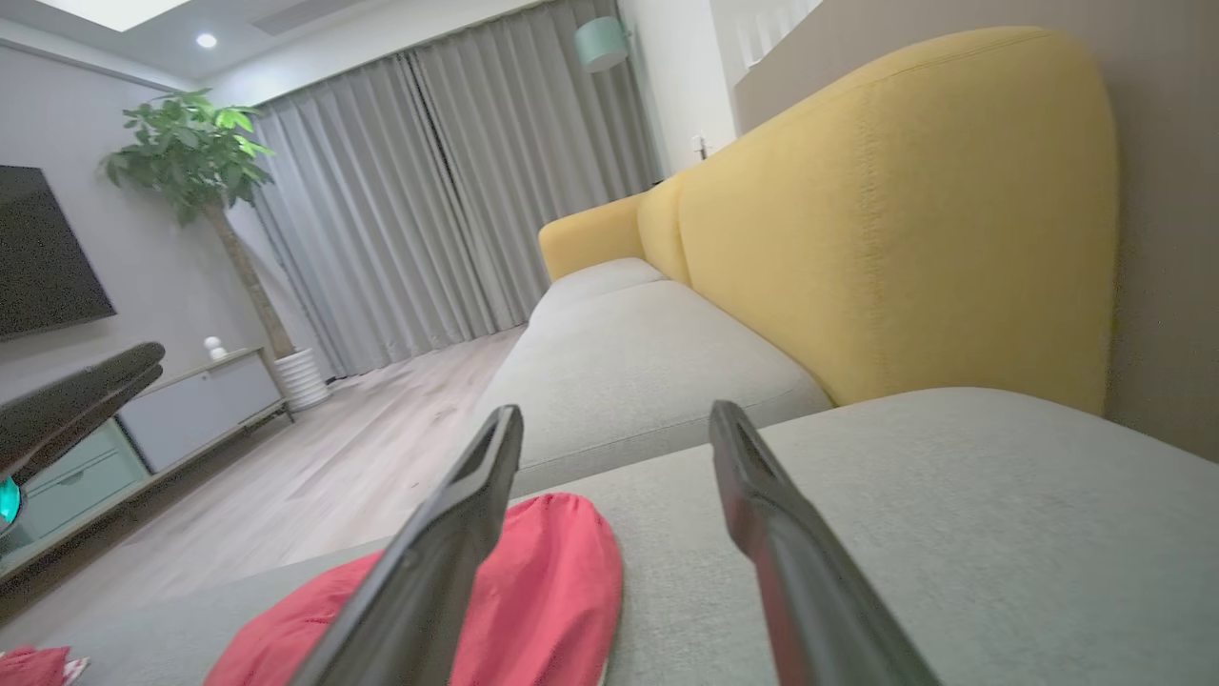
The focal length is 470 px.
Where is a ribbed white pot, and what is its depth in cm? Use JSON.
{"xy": [304, 377], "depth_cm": 304.9}
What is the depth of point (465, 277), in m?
3.660
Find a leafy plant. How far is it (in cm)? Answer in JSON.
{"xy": [190, 153], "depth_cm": 254.5}
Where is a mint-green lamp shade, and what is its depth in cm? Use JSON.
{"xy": [603, 43], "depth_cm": 272.7}
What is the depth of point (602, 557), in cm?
28.9
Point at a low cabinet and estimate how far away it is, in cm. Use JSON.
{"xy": [190, 406], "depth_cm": 216.5}
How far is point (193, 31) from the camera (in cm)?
266.8
